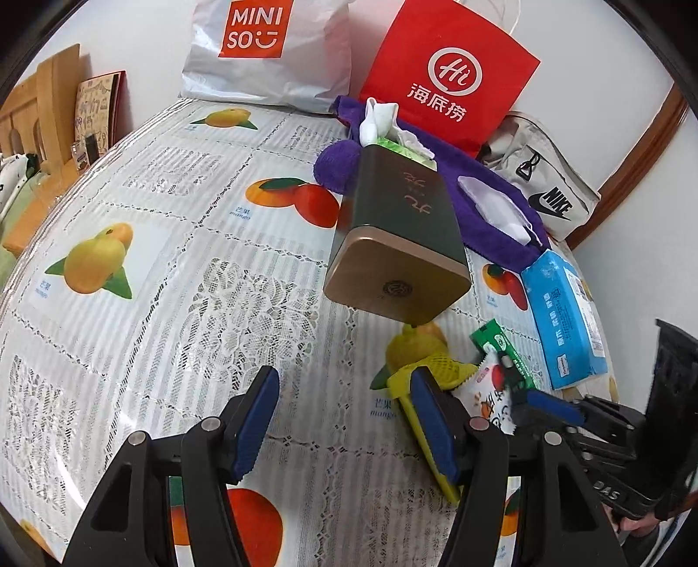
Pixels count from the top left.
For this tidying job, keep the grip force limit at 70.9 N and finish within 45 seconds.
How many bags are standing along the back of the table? Three bags
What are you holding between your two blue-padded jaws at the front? Nothing
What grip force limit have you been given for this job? The grip force limit is 70.9 N.
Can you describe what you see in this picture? A table with a fruit-patterned cover holds a dark box with a bronze-coloured end, a purple cloth, several bags and other small items, with black gripper jaws in the foreground.
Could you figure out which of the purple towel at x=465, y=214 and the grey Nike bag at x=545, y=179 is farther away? The grey Nike bag is deeper.
